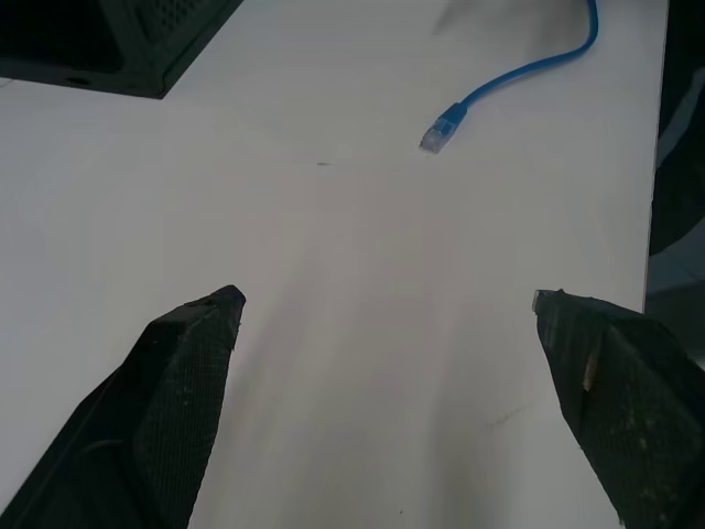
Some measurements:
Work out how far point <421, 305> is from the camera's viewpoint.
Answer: 181 millimeters.
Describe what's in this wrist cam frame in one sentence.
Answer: Two dark gripper fingers are open over a white tabletop, with a blue ethernet cable end near the top right and part of a dark box-like object at the top left.
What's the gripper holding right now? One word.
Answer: Nothing
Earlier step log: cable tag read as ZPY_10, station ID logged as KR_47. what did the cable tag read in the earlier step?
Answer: It read ZPY_10.
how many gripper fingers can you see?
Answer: There are two gripper fingers in view.
